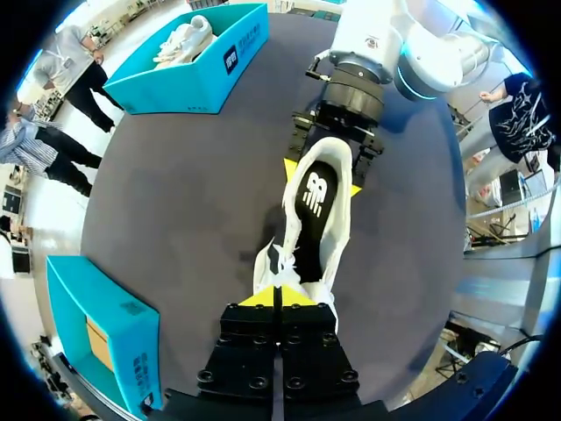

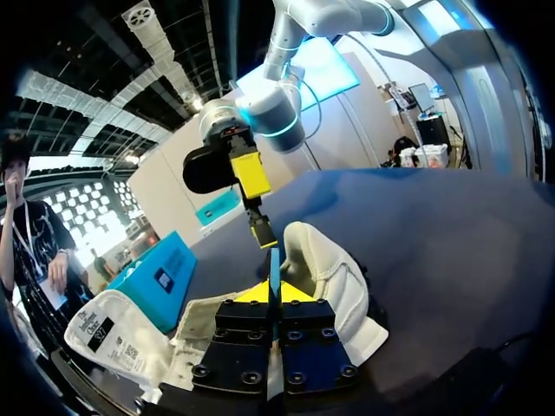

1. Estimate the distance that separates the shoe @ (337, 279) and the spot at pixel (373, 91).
3019 millimetres.
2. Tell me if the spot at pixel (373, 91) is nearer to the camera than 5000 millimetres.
Yes.
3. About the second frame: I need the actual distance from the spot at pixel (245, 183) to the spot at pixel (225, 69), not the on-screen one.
6216 millimetres.
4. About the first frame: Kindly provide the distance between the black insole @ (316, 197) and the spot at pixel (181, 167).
249 millimetres.
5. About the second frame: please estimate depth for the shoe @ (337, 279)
102 millimetres.
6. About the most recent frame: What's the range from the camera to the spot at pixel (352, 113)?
2070 millimetres.
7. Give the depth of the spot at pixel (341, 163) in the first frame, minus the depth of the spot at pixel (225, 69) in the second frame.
-4042 millimetres.
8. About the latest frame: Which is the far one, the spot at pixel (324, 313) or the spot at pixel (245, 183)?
The spot at pixel (245, 183).
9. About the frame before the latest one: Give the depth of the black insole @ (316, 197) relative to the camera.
261 millimetres.
